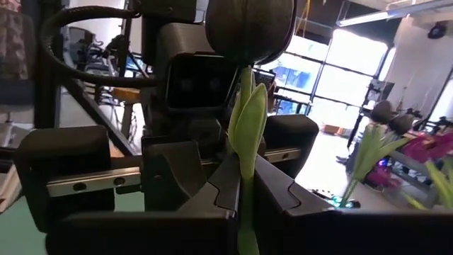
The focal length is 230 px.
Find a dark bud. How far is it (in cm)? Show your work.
Location: (249, 26)
Edges: (206, 32), (292, 32)
Size in the image = 292 - 206 = 86 px
Physical size ≈ 3.3 cm
Distance = focal length × physical size / size in the image = 230 × 3.3 / 86 = 8.8 cm
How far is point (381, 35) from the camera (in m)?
4.25
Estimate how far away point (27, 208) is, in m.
0.39
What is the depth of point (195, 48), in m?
0.13
